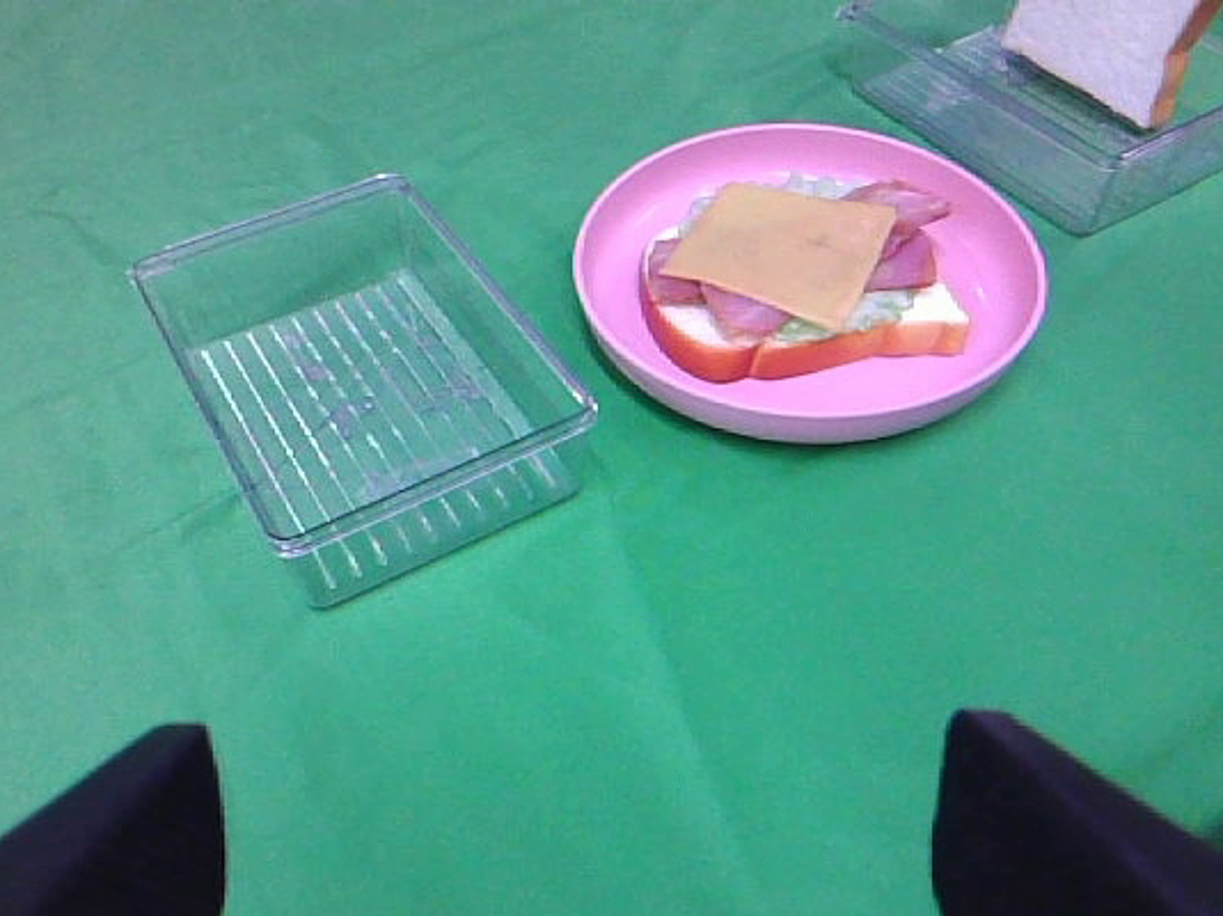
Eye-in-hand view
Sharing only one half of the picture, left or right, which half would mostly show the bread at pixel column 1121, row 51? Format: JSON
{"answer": "right"}
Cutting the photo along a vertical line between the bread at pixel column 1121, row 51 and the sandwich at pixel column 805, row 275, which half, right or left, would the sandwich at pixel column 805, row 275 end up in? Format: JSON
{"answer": "left"}
